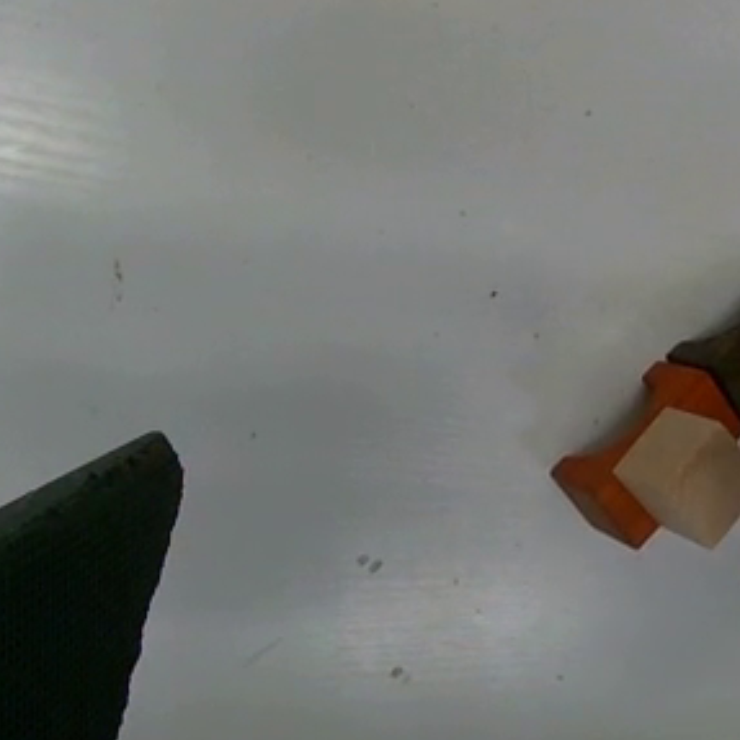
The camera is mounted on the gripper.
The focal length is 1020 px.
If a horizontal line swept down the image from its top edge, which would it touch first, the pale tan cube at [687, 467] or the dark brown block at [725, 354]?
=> The dark brown block.
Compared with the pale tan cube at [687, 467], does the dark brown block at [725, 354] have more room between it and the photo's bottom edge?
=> Yes.
